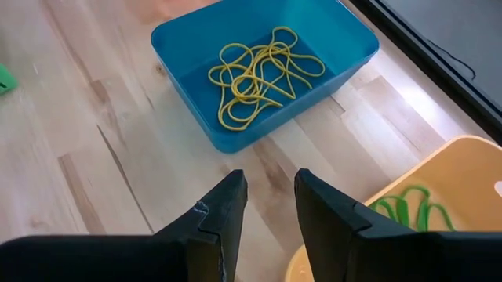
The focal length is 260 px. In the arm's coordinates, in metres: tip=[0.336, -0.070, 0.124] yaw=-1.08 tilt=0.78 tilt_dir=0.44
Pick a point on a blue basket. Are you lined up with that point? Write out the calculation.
Blue basket: at (190, 38)
Spot straight below the gripper: (254, 219)
Offset right in the image ≈ -0.064 m
Offset up in the image ≈ 0.166 m
Image right, in the arm's axes = (cos(yaw), sin(yaw)) = (cos(-1.08), sin(-1.08)) = (0.471, -0.882)
Image up, in the arm's axes = (-sin(yaw), cos(yaw)) = (0.882, 0.471)
Move = offset right × image right + offset up × image up = -0.064 × (0.471, -0.882) + 0.166 × (0.882, 0.471) = (0.116, 0.135) m
Goal = tip + move = (0.336, -0.070) + (0.116, 0.135) = (0.452, 0.065) m
Length of the move = √(0.116² + 0.135²) = 0.178 m
Lined up (within 0.02 m)? 0.178 ≥ 0.02, so no
